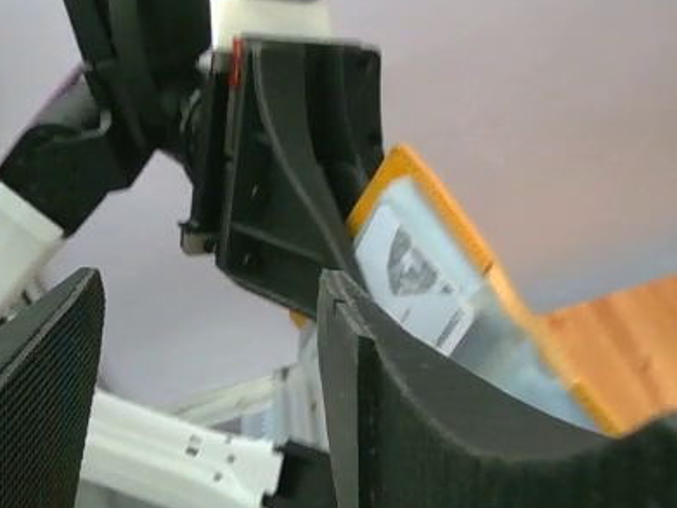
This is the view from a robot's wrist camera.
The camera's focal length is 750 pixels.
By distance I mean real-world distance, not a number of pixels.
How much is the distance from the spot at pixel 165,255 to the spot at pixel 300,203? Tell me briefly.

554 millimeters or so.

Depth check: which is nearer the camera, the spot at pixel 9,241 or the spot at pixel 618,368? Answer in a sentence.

The spot at pixel 9,241 is closest.

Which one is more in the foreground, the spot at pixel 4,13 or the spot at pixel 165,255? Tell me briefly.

Should be the spot at pixel 4,13.

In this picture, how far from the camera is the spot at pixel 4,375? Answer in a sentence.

The depth is 88 millimeters.

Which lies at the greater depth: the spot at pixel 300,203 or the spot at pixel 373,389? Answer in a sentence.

That would be the spot at pixel 300,203.

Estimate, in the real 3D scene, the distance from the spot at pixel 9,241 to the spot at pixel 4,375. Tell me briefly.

Roughly 376 millimeters in a straight line.

